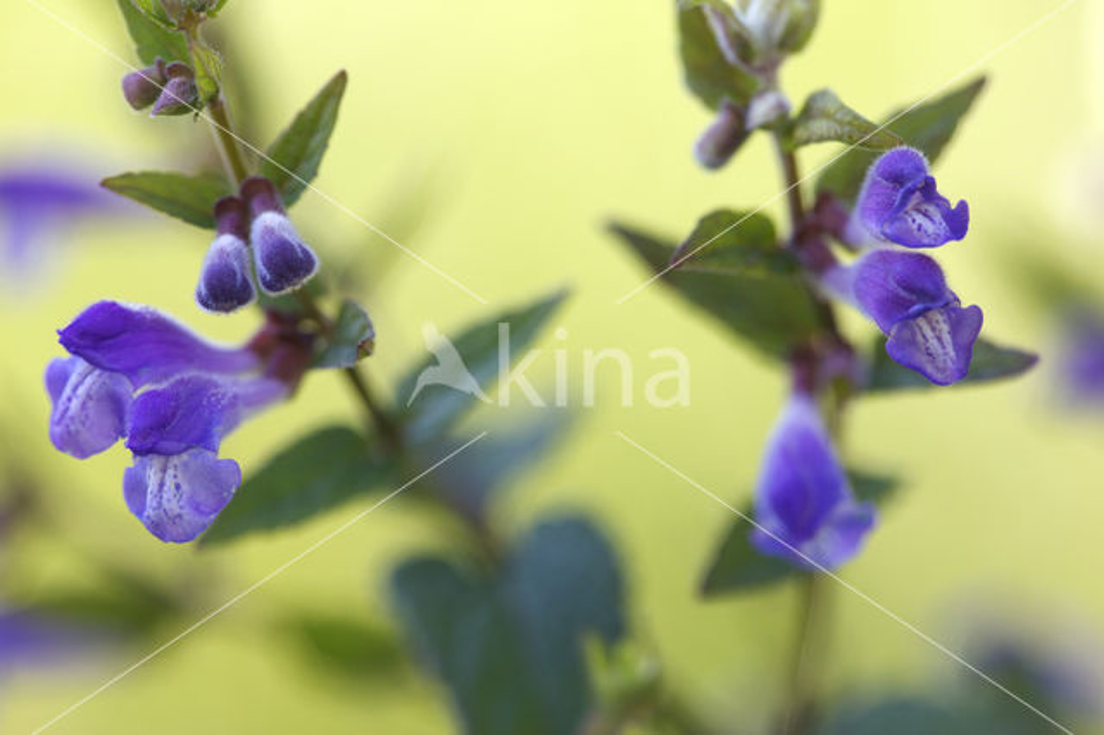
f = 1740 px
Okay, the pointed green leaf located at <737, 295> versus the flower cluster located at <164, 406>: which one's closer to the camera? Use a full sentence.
Between the pointed green leaf located at <737, 295> and the flower cluster located at <164, 406>, the one closer to the camera is the flower cluster.
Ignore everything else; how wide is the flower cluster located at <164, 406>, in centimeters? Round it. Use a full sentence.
The real-world width of the flower cluster located at <164, 406> is close to 2 cm.
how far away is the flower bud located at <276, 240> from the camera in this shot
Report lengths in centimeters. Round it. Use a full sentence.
The distance between the lens and the flower bud located at <276, 240> is 14 cm.
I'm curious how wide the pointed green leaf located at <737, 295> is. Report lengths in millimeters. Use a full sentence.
Width-wise, the pointed green leaf located at <737, 295> comes in at 10 mm.
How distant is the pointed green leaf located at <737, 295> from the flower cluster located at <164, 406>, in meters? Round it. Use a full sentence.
From the flower cluster located at <164, 406> to the pointed green leaf located at <737, 295> it is 0.06 m.
